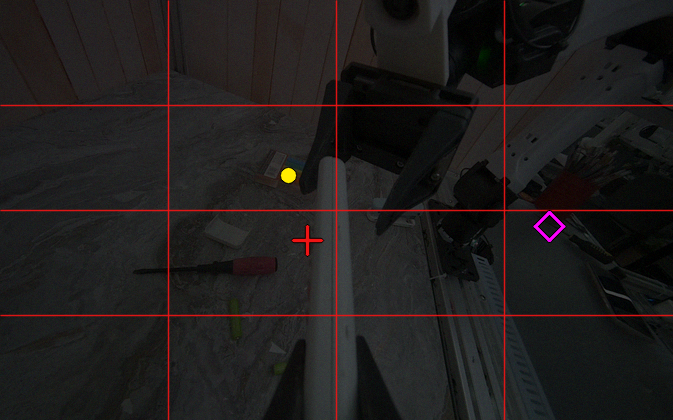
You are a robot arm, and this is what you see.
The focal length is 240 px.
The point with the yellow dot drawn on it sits 45.2cm from the camera.
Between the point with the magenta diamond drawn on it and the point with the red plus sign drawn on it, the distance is 71.8cm.
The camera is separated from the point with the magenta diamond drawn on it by 66.7cm.
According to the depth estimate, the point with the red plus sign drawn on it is 38.4cm from the camera.
